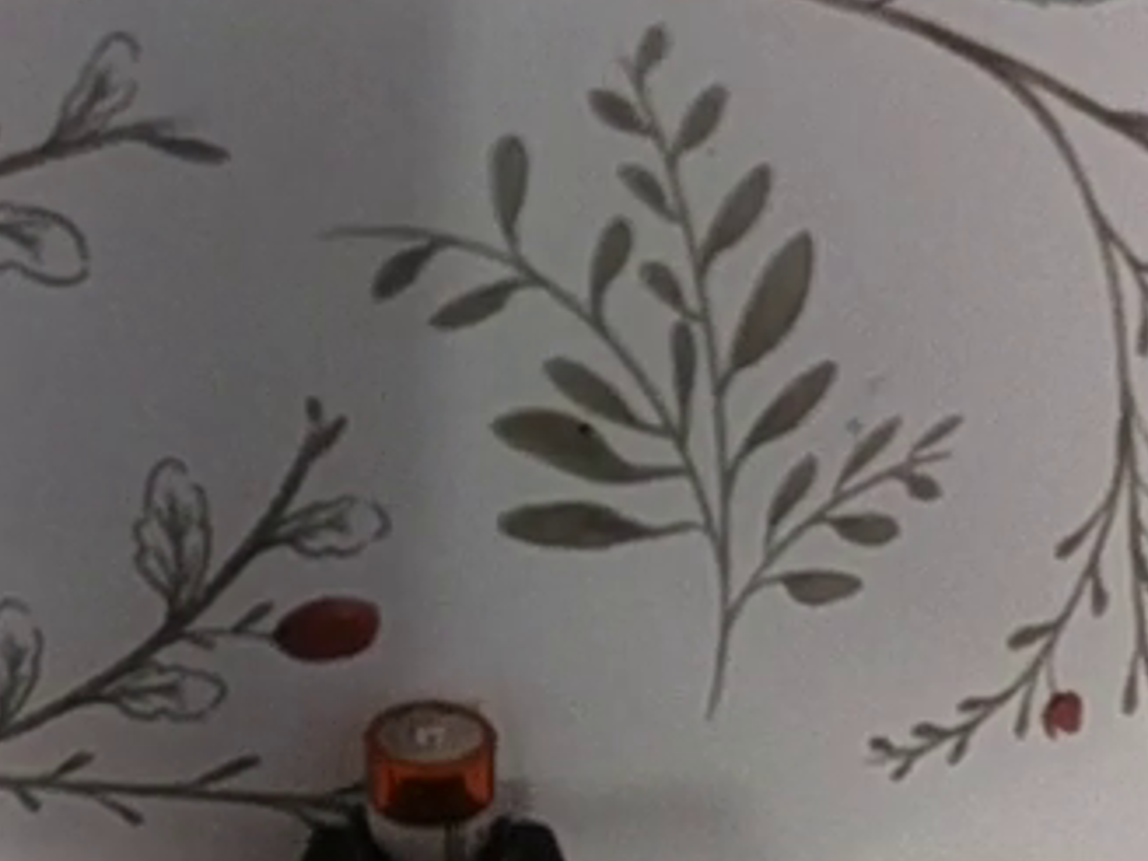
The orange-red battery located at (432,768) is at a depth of 8.9 cm.
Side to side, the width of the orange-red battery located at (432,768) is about 1.0 cm.
